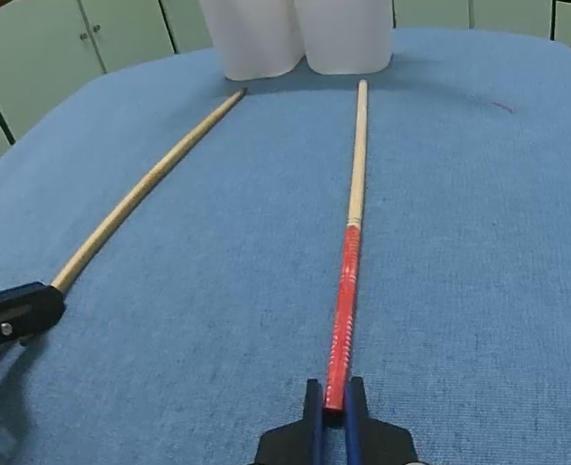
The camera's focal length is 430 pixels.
the depth at the spot at pixel <12, 234>? 25.6 centimetres.
Is it the spot at pixel <558, 10> or the spot at pixel <391, 154> that's farther from the camera? The spot at pixel <558, 10>.
Would you say the spot at pixel <372, 217> lies more than 25 centimetres from where the camera is? (yes/no) No.
Is the camera closer to the spot at pixel <116, 328> than to the spot at pixel <79, 66>? (yes/no) Yes.
From the camera's point of view, is the spot at pixel <235, 250> more than 40 centimetres away? (yes/no) No.
Give an estimate of the distance between the spot at pixel <391, 154> and the spot at pixel <235, 250>. 9.6 centimetres.
how far away is the spot at pixel <79, 66> from the spot at pixel <12, 234> 151.5 centimetres.
